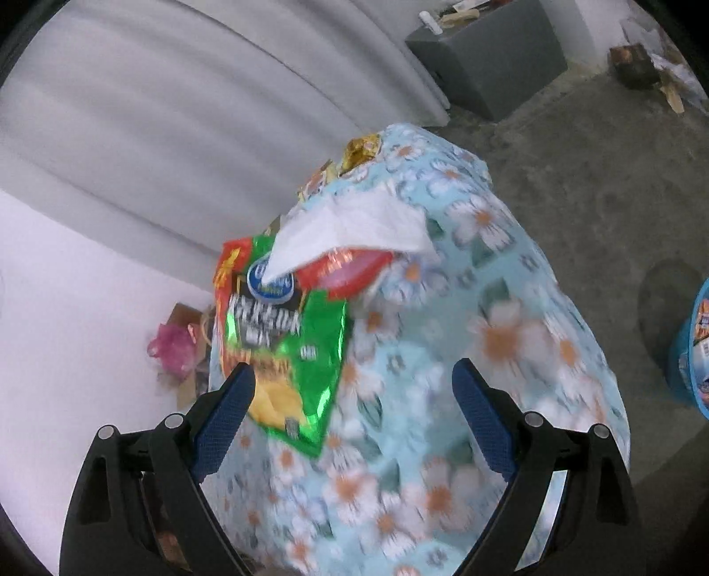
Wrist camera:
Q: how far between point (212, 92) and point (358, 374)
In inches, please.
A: 41.7 in
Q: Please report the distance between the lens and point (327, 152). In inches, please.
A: 40.3 in
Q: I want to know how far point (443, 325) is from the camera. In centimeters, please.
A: 20.5 cm
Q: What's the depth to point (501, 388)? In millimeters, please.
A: 157 mm
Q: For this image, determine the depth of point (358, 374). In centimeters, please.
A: 24.4 cm
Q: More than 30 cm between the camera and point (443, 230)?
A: No
